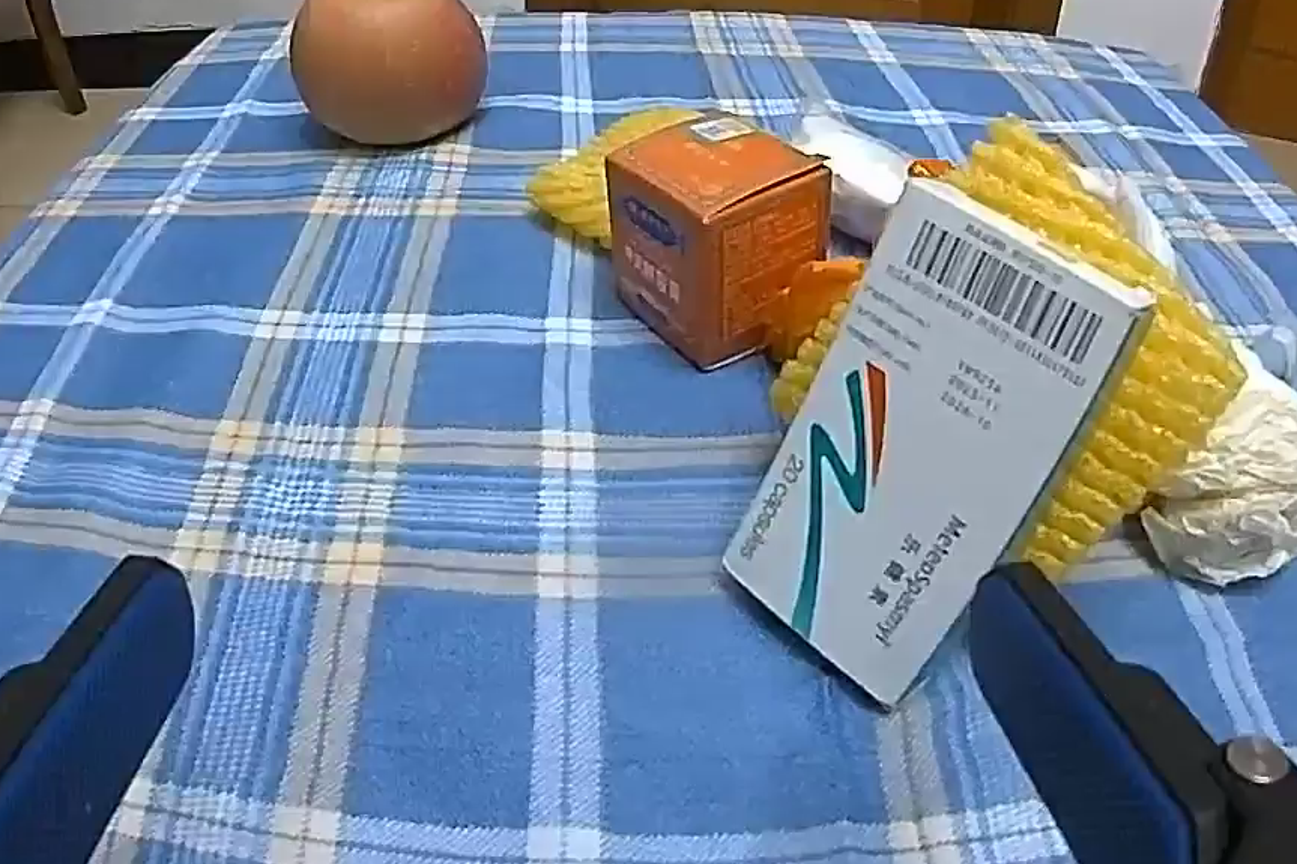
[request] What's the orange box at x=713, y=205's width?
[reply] I'd estimate 58 mm.
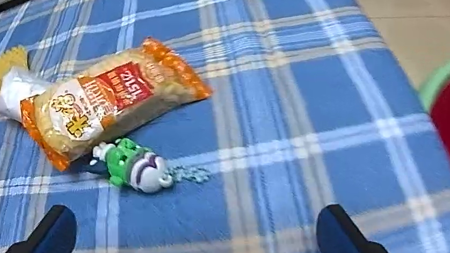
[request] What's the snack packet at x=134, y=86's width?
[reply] I'd estimate 43 mm.
